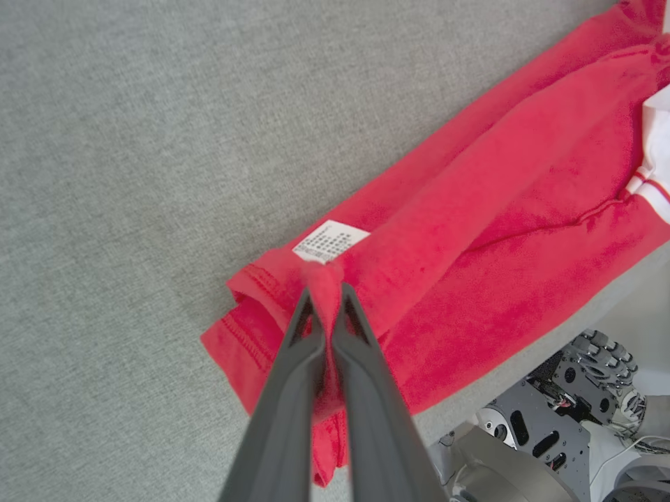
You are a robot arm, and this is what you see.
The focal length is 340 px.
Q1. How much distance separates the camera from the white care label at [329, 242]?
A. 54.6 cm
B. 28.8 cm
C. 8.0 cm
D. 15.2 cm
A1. D. 15.2 cm

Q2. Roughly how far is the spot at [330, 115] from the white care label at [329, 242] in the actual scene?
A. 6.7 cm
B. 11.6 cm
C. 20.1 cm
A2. A. 6.7 cm

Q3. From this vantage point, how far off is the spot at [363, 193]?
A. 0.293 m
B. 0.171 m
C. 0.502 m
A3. B. 0.171 m

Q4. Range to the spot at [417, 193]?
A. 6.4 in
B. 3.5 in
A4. A. 6.4 in

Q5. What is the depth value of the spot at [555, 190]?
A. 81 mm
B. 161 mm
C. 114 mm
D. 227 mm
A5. D. 227 mm

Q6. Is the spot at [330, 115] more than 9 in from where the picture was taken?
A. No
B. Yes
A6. A. No

